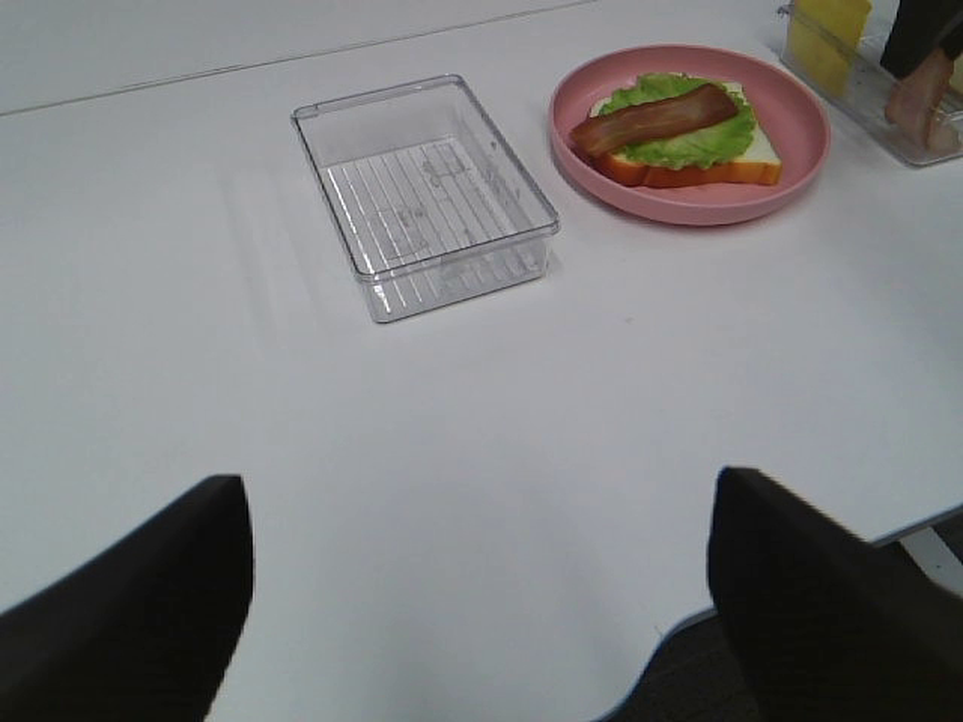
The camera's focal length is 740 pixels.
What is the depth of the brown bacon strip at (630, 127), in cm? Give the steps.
True size: about 12.6 cm
Endpoints: (576, 143), (730, 98)
Apparent size = sqrt((730 - 576)^2 + (143 - 98)^2) = 160 px
Depth = focal length * true size / apparent size = 740 * 12.6 / 160 = 58.3 cm
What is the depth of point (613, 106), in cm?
58.6
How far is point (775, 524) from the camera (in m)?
0.098
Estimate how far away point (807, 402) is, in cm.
43.2
